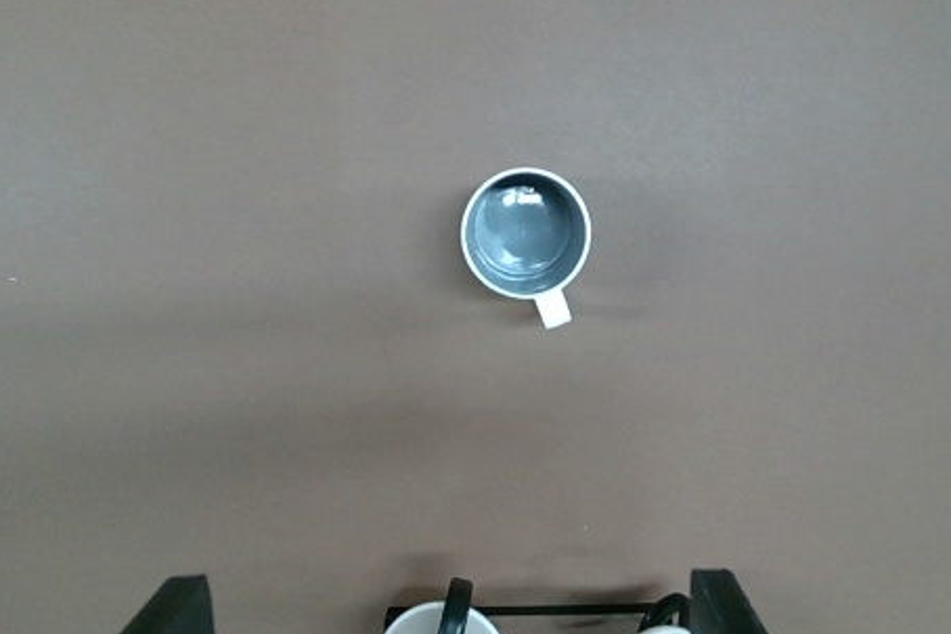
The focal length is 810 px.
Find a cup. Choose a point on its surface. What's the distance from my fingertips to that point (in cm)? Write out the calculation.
Where the fingertips would meet: pixel (452, 586), depth ≈ 16.4 cm
Cup: pixel (526, 220), depth ≈ 58.8 cm
Ahead = object depth − fingertip depth = 58.8 − 16.4 = 42.4 cm
Right of the fingertips ≈ 2.6 cm
Down from the fingertips ≈ -11.1 cm
Straight-line distance = √(ahead² + right² + down²) = √(42.4² + 2.6² + (-11.1)²) = 43.9 cm
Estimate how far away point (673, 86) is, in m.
0.591
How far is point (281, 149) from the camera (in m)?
0.601
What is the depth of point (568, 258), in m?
0.568
